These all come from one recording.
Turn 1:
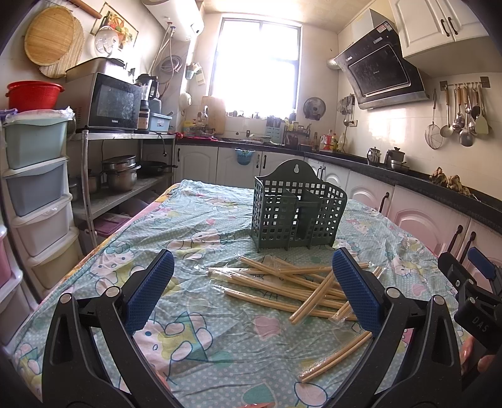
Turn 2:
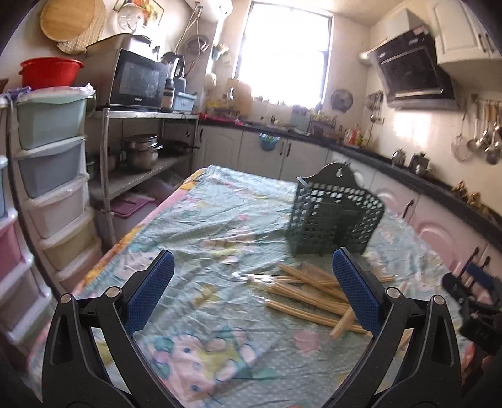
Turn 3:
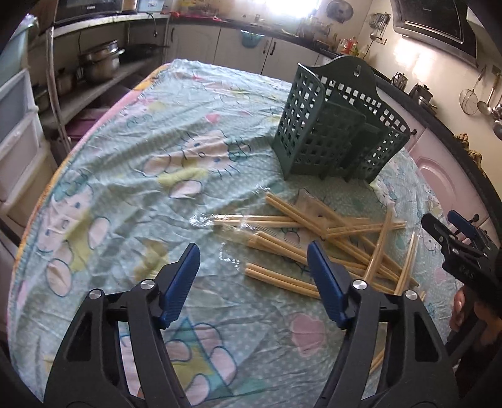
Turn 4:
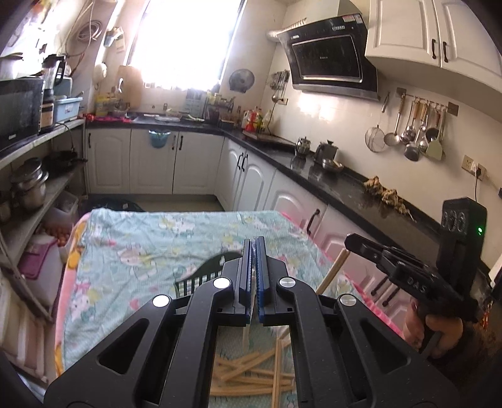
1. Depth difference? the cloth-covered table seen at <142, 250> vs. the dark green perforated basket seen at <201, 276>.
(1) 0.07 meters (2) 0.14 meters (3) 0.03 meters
(2)
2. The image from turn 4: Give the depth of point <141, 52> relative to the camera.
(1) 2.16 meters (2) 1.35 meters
(2)
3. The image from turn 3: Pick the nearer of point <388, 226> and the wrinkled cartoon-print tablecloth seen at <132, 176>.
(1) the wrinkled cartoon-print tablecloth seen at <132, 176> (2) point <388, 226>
(1)
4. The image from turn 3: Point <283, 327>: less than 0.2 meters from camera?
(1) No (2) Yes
(2)
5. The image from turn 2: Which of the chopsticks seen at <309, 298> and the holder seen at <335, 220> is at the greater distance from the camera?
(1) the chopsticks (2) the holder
(2)
